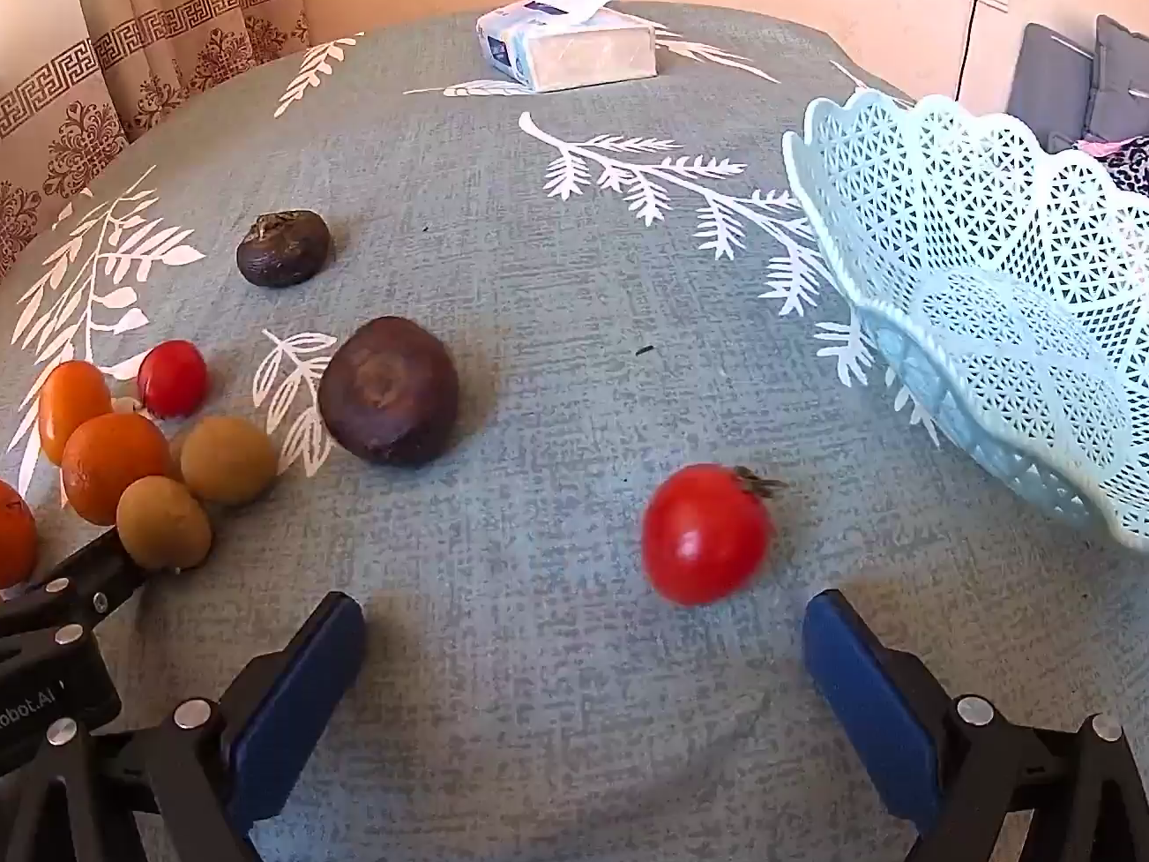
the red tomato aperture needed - 3 cm
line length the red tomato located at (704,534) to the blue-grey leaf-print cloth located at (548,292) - 11 cm
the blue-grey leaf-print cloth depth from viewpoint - 18 cm
